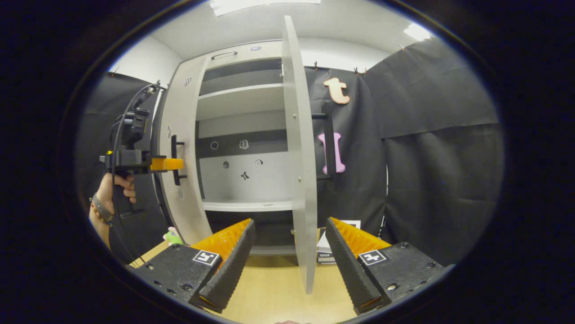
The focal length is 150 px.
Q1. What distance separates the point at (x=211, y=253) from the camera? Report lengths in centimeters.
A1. I'd say 6.6 centimeters.

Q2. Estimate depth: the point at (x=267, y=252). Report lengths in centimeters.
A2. 51.5 centimeters.

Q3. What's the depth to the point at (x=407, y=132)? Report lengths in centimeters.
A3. Somewhere near 69.9 centimeters.

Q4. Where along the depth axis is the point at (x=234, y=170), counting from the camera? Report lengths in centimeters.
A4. Roughly 70.0 centimeters.

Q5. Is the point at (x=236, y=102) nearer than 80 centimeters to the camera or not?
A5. Yes

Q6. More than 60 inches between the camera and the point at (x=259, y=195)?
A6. No

